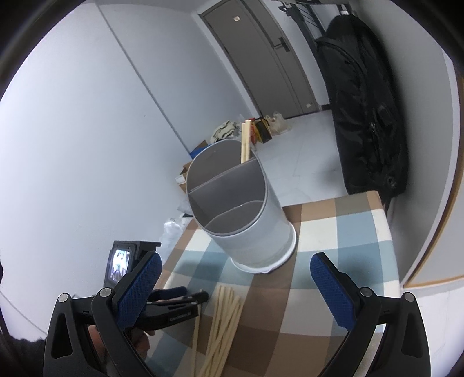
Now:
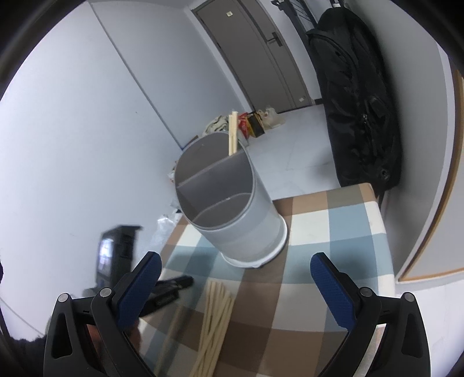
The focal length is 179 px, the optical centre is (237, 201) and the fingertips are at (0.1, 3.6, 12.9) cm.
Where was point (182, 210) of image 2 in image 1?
[194, 215]
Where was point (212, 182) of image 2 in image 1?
[224, 189]
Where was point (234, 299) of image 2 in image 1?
[242, 304]
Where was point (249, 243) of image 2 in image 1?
[260, 249]
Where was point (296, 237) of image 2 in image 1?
[304, 244]
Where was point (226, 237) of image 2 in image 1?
[237, 243]
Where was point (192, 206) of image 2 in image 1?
[204, 212]
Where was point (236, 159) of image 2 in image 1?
[248, 167]
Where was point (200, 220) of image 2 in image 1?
[212, 226]
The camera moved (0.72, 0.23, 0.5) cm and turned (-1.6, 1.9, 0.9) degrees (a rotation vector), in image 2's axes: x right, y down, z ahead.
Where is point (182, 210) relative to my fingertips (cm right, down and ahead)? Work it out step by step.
In image 1: (194, 215)
Lens distortion: small
Without the rotation = (194, 215) rotated by (1.6, -1.9, -0.9) degrees = (188, 211)
Shift in x = 188 − 182 = 6 px, too small to triangulate
Estimated depth ≈ 22.3 cm
Right of the camera ≈ -7.1 cm
Down from the camera ≈ 1.1 cm
Offset = (right, down, depth) − fingertips = (-7.1, 1.1, 22.3) − (0.1, 3.6, 12.9) = (-7.2, -2.5, 9.4) cm
Between the fingers? no
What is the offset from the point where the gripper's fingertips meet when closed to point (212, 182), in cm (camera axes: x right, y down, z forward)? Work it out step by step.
In image 1: (224, 189)
Lens distortion: small
Without the rotation = (224, 189) rotated by (1.6, -1.9, -0.9) degrees = (218, 184)
Shift in x = 218 − 212 = 6 px, too small to triangulate
Estimated depth ≈ 23.7 cm
Right of the camera = (x − centre x) × depth / focal length = (212 − 237) × 23.7 / 179 = -3.3 cm
Down from the camera = (y − centre y) × depth / focal length = (182 − 201) × 23.7 / 179 = -2.5 cm
Offset = (right, down, depth) − fingertips = (-3.3, -2.5, 23.7) − (0.1, 3.6, 12.9) = (-3.4, -6.1, 10.8) cm
Between the fingers? no
